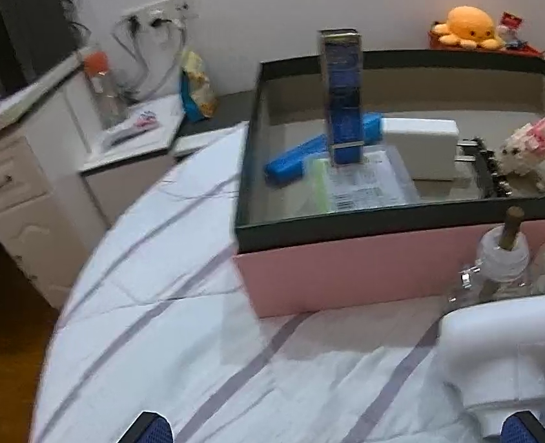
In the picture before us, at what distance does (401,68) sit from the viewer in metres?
0.337

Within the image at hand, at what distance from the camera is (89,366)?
0.194 m

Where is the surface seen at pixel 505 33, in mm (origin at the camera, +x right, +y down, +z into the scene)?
(729, -678, 1066)

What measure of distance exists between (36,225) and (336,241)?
1092 millimetres

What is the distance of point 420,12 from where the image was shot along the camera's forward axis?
111.7 centimetres

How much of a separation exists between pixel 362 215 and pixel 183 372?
11.3 cm

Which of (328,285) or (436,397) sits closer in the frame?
(436,397)

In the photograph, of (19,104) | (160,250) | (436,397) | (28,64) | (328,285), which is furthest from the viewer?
(28,64)

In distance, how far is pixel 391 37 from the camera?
3.881 feet

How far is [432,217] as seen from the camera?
161 mm

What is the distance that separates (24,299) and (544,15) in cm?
221.8

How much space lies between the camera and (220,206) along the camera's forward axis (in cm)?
28.0

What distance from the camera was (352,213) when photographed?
162 millimetres

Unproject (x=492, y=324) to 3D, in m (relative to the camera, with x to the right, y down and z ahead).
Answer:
(0.080, 0.035, 0.125)

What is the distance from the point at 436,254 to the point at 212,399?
0.402ft

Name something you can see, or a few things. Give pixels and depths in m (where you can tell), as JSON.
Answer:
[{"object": "blue bar", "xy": [303, 152]}, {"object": "box", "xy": [407, 269], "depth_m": 0.177}, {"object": "tall blue carton", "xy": [345, 94], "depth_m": 0.199}, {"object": "white charger", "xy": [422, 147], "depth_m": 0.241}, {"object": "orange plush", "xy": [467, 26], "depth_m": 0.955}, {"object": "adapter", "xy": [504, 353], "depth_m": 0.120}]

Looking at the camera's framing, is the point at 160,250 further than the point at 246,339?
Yes

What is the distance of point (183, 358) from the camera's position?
187 mm
